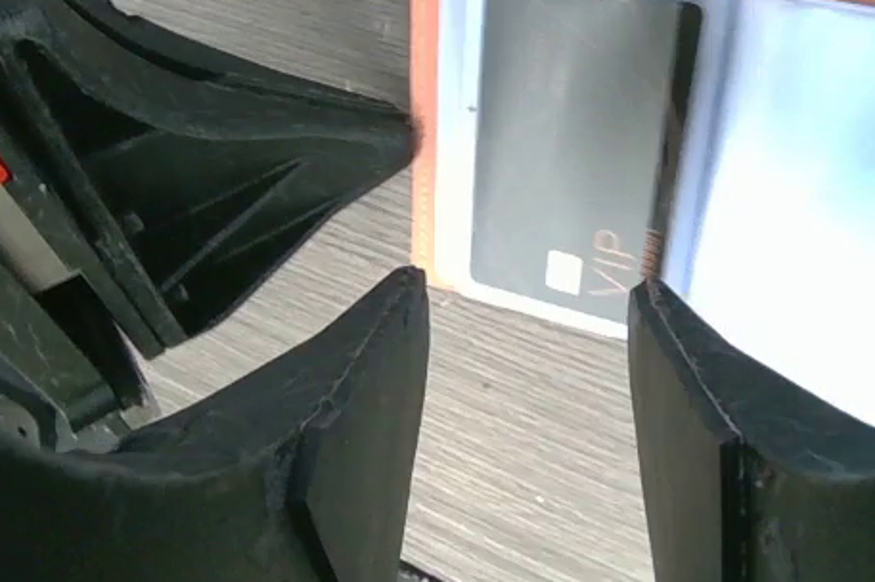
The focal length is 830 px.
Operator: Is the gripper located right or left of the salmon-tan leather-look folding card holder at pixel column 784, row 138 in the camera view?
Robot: Left
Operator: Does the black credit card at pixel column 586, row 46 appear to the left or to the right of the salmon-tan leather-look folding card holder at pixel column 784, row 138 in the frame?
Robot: Left
